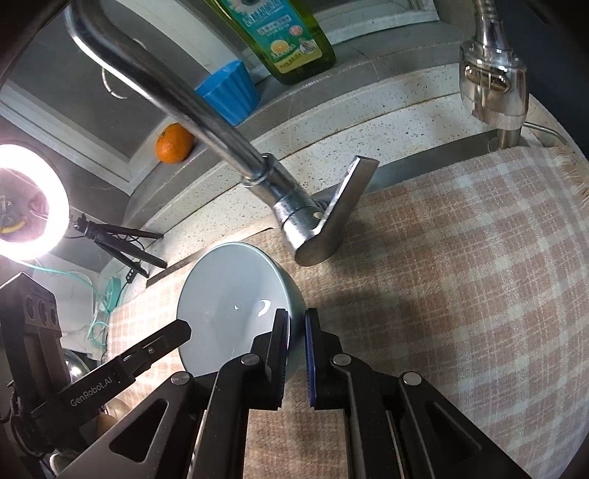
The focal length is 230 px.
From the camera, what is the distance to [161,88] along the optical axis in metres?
0.086

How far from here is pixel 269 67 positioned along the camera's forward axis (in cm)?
21.7

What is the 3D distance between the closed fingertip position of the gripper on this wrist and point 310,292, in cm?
6.6

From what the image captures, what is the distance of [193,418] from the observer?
2.20 inches

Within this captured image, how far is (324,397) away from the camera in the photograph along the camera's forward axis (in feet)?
0.215

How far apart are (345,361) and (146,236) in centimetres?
47.9

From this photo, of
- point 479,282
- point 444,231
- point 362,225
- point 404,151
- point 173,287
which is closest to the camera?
point 479,282

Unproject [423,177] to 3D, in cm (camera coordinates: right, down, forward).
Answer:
(11.5, -7.1, 17.3)

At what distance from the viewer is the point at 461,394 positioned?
4.23 inches

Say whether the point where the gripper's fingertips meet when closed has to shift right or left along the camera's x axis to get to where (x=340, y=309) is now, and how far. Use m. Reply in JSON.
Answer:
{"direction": "right", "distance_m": 0.034}

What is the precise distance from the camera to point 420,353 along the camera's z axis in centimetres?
13.5

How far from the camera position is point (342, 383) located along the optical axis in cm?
7.0

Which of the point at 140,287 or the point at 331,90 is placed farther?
the point at 140,287

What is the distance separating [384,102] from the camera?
0.239 m

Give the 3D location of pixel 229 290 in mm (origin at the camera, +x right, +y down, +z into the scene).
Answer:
(-49, 26, 162)

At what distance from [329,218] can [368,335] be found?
9.1cm

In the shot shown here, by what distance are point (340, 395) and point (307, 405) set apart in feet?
0.401

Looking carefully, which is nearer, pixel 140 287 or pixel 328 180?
pixel 328 180

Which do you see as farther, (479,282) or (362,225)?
(362,225)

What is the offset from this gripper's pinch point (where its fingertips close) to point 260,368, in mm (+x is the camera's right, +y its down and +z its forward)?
(-14, 5, -53)

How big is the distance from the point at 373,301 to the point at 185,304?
148mm

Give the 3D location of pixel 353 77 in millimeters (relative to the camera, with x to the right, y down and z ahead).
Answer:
(73, -225, 216)

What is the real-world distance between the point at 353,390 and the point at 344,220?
11.6 centimetres

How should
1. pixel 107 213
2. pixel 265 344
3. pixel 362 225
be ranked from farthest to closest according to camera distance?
pixel 107 213, pixel 362 225, pixel 265 344

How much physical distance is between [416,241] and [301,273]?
104 millimetres

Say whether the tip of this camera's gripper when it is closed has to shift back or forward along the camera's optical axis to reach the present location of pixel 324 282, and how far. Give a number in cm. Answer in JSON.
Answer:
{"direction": "forward", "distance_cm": 6.1}

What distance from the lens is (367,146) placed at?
0.827 feet
